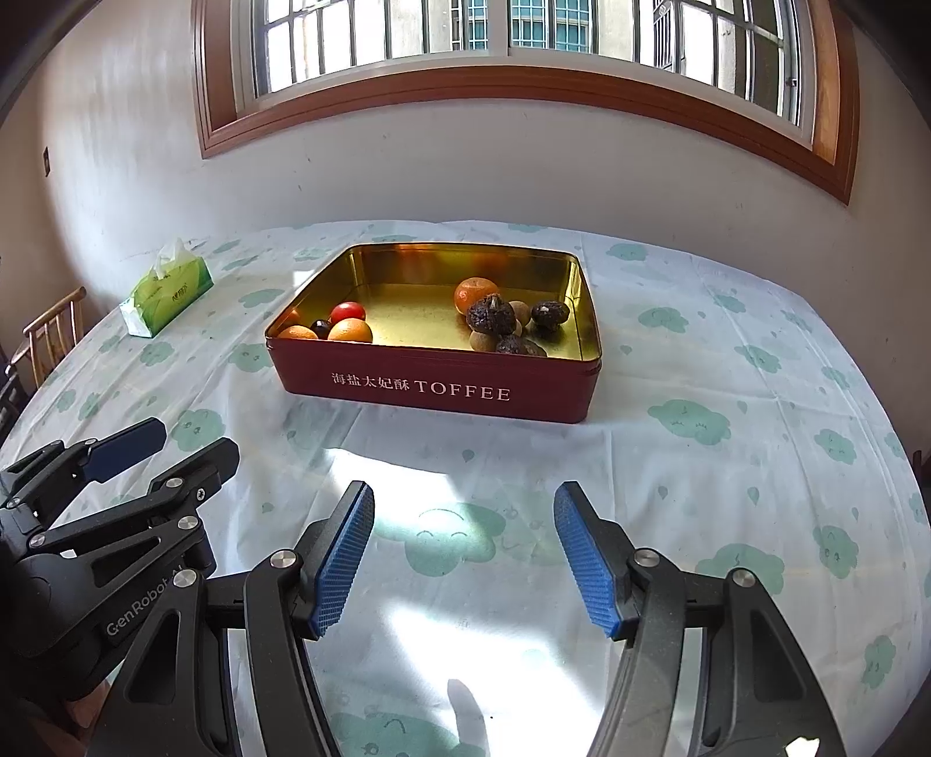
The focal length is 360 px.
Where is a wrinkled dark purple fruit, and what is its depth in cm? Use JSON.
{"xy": [522, 343], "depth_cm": 24.9}
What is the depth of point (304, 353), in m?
0.228
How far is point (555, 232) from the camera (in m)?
0.486
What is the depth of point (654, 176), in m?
0.488
